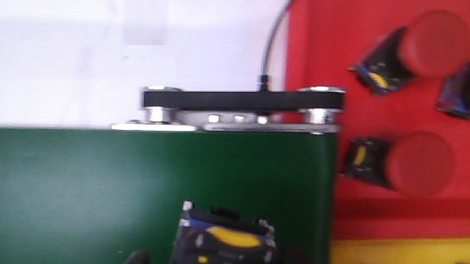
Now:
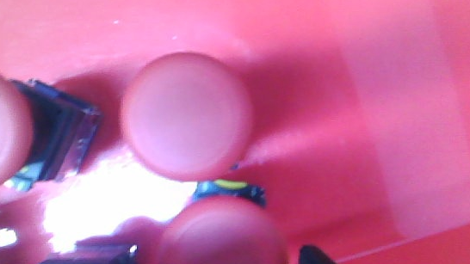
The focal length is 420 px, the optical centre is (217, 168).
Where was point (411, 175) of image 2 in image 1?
out of view
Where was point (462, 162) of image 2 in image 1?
out of view
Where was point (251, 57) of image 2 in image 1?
out of view
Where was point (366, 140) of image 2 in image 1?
out of view
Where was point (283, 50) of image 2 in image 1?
out of view
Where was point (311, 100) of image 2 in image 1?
out of view
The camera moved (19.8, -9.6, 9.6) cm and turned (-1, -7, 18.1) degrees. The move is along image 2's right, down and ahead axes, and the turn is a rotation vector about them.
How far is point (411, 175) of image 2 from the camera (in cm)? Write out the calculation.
Same point in image 1: out of view, so can't triangulate
Estimated depth ≈ 19.3 cm
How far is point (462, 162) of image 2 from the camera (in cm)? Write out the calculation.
Same point in image 1: out of view, so can't triangulate
Estimated depth ≈ 19.1 cm
